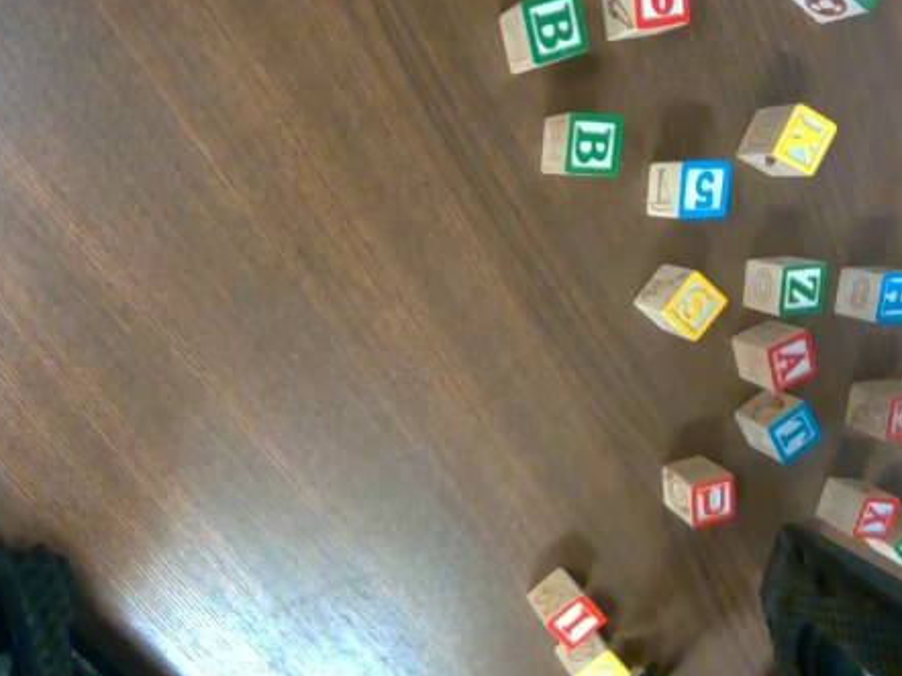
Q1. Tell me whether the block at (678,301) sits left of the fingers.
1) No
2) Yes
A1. 1

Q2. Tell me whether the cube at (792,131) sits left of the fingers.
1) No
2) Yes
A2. 1

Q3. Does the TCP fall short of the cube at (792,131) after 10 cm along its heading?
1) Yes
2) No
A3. 1

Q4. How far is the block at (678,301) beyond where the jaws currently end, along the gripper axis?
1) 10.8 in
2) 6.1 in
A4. 1

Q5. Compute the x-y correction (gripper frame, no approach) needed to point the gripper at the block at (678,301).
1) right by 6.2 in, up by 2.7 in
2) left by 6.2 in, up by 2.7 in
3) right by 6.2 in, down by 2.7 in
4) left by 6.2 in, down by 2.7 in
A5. 3

